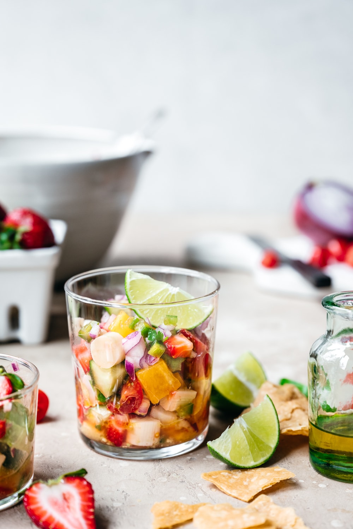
The whole strawberry at <28, 229> measures 2.6 cm across.
The small glass cup at <149, 368> measures 6.7 cm across.
The lime wedge at <163, 295> measures 2.2 cm across.
The diced mango at <157, 381> measures 1.6 cm across.
